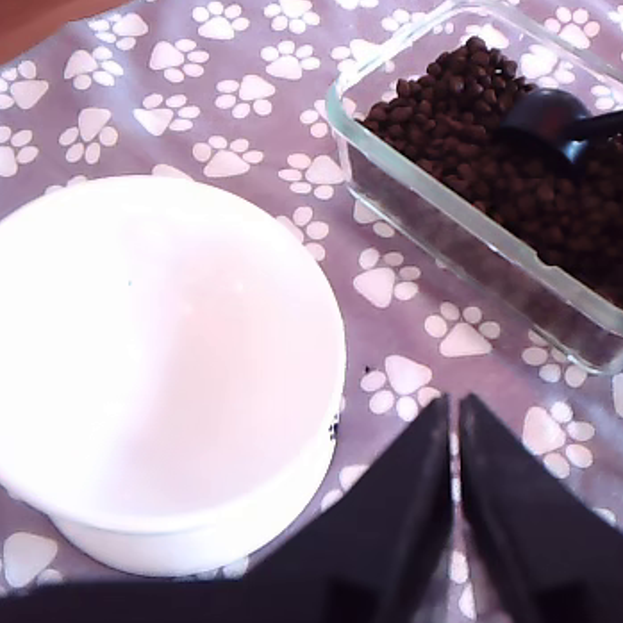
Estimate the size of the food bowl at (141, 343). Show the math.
Real size: about 15.0 cm
Edges: (5, 219), (299, 514)
Apparent size = sqrt((299 - 5)^2 + (514 - 219)^2) = 416 px
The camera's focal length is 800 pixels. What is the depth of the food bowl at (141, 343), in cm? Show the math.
Depth = focal length * real size / apparent size = 800 * 15.0 / 416 = 28.8 cm
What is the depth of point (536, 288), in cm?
33.5
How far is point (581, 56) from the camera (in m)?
0.455
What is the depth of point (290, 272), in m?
0.311
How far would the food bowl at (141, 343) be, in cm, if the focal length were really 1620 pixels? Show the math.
Depth = focal length * real size / apparent size = 1620 * 15.0 / 416 = 58.4 cm
